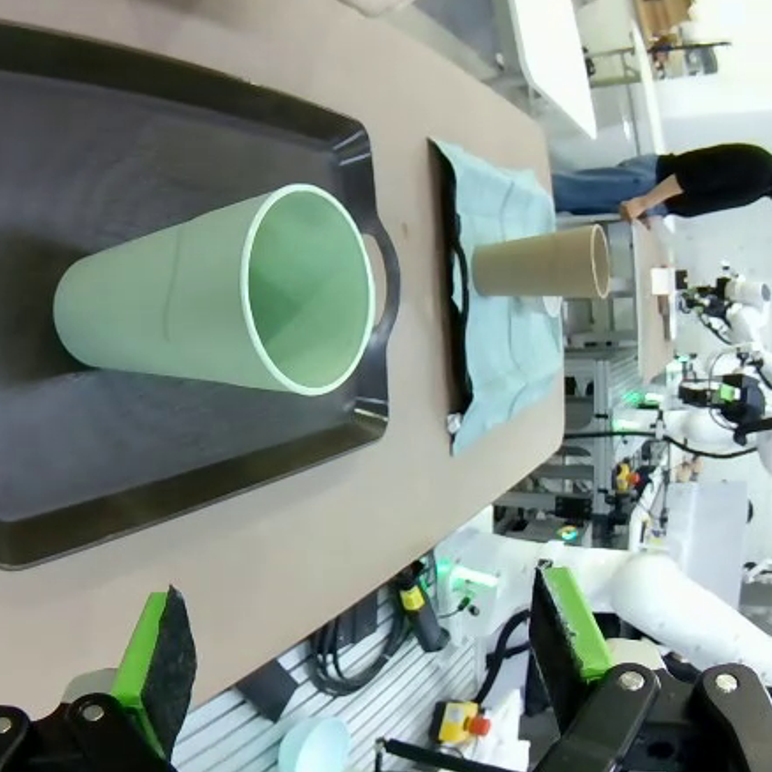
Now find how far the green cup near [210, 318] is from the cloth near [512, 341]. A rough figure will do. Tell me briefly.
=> Straight line: 71 centimeters.
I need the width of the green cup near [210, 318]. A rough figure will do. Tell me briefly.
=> Probably around 7 centimeters.
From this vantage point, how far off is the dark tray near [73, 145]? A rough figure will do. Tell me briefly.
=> I'd estimate 34 centimeters.
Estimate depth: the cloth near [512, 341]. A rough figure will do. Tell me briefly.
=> About 88 centimeters.
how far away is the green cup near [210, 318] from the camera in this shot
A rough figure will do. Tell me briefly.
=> 24 centimeters from the camera.
